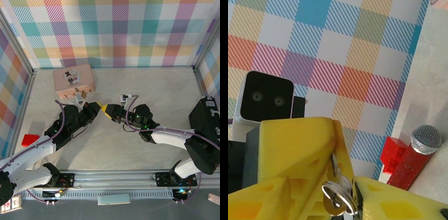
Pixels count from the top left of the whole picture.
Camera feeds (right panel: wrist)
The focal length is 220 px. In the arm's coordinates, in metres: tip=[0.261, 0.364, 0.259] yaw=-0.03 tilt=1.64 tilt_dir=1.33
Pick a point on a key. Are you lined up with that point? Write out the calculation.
Key: at (336, 199)
Going straight down, the gripper lands at: (320, 187)
Error right in the picture ≈ 0.003 m
Error up in the picture ≈ -0.011 m
Picture right, in the arm's axes = (cos(yaw), sin(yaw)) = (cos(-0.03), sin(-0.03)) = (1.000, -0.030)
Picture up, in the arm's axes = (-sin(yaw), cos(yaw)) = (0.030, 1.000)
Move = error right × picture right + error up × picture up = 0.003 × (1.000, -0.030) + (-0.011) × (0.030, 1.000) = (0.003, -0.011) m
Goal = tip + move = (0.261, 0.364) + (0.003, -0.011) = (0.264, 0.353) m
Distance to move = √(0.003² + (-0.011)²) = 0.011 m
Lined up (within 0.02 m)? 0.011 < 0.02, so yes
